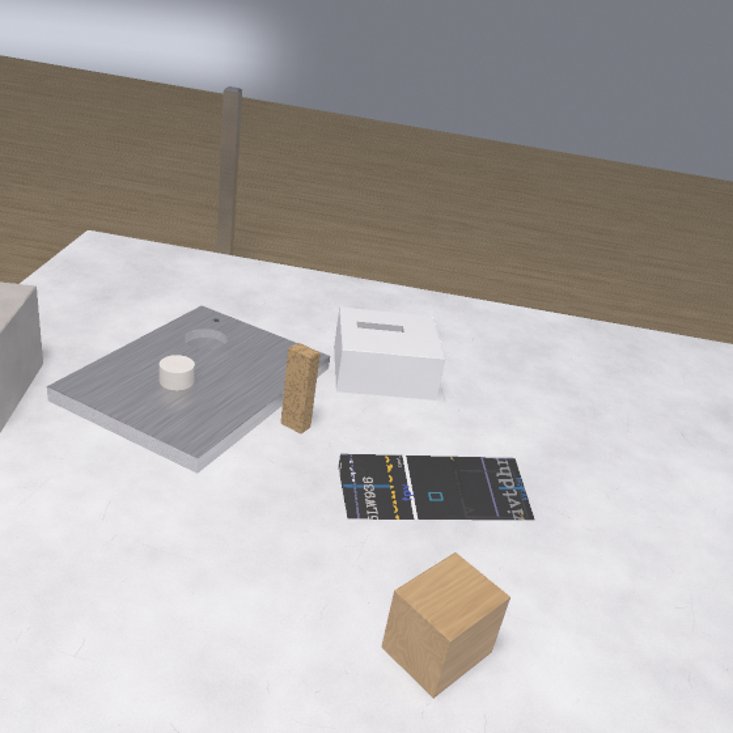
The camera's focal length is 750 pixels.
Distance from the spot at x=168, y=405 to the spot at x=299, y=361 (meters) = 0.096
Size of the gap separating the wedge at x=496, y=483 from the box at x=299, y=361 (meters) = 0.041
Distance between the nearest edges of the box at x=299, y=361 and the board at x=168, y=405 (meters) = 0.012
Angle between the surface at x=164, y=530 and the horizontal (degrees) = 0
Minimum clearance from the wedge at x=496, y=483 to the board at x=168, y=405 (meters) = 0.069
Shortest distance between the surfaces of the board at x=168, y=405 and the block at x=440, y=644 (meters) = 0.167
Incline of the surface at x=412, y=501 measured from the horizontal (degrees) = 13
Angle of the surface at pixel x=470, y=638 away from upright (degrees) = 0
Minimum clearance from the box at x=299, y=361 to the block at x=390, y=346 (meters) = 0.053
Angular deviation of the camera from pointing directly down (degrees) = 60
